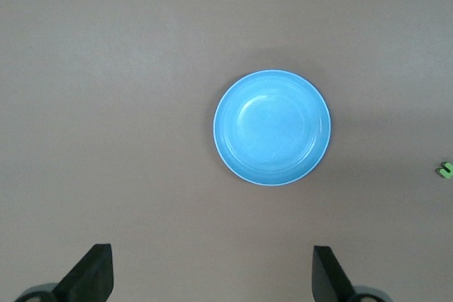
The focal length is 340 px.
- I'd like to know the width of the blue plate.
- 199mm
